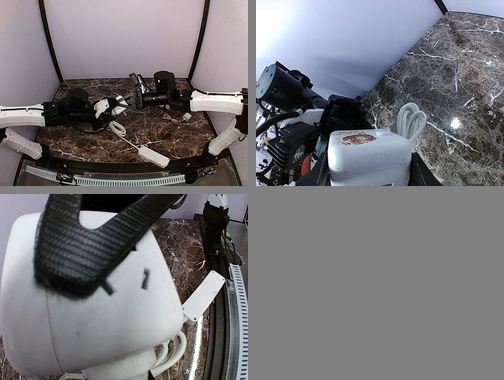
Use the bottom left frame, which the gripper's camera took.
distance from camera to the spot at column 207, row 291? No need to be exact. Say it as you would aloud. twenty-seven centimetres
How far back from the lens is the plug at column 203, row 297? No need to be exact. Say it as you would aloud. twenty-seven centimetres
Any idea how far the plug at column 203, row 297 is from the spot at column 217, row 204? No need to be exact. Say it as you would aloud. twenty-eight centimetres
Estimate how far from the lens the spot at column 184, row 243 is. No need to be exact. Say it as you would aloud. forty-two centimetres
Give the depth of the spot at column 156, row 238 relative to the camera. No need to be exact. Say it as you would aloud. forty-seven centimetres
